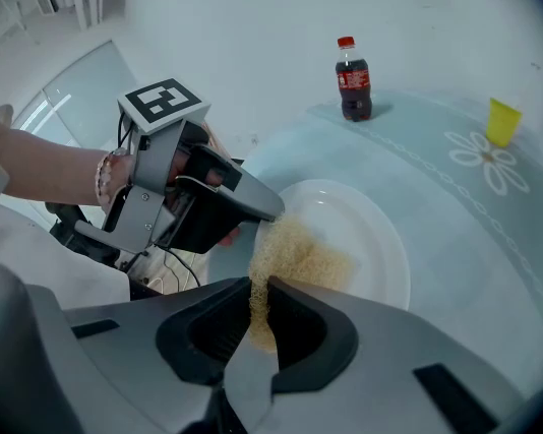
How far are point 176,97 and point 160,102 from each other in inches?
0.62

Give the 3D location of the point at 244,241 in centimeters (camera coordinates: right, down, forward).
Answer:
(-3.2, 2.9, 18.0)

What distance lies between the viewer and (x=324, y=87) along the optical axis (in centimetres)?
62.0

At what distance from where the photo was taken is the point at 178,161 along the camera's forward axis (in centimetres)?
11.2

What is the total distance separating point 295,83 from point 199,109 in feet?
2.919

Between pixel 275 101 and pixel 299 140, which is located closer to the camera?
pixel 299 140

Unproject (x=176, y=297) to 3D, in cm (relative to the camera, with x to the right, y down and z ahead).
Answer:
(-5.1, 4.5, 7.1)

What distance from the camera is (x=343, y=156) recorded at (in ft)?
0.706

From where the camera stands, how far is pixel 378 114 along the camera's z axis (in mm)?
255

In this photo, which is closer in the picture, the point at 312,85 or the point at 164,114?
the point at 164,114

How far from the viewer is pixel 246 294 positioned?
0.098 m

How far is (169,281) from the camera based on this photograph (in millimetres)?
1142

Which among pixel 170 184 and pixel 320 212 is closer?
pixel 170 184

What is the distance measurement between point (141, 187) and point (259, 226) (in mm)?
117

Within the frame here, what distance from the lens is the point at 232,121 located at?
4.174 ft

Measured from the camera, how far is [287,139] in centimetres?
30.5

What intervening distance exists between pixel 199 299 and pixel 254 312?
47 mm

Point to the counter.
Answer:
(483, 248)
